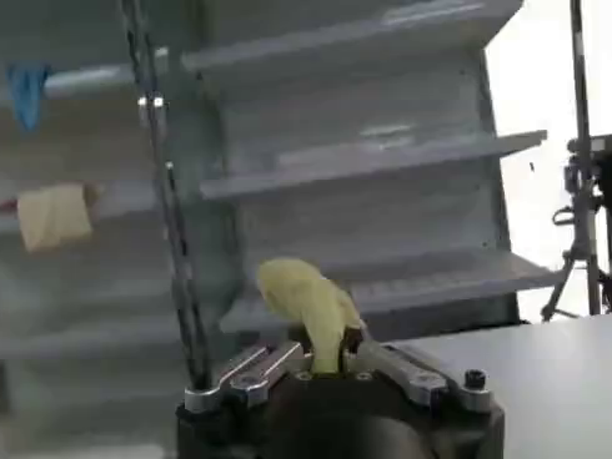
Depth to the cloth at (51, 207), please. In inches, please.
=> 42.7
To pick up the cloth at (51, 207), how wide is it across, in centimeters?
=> 18.3
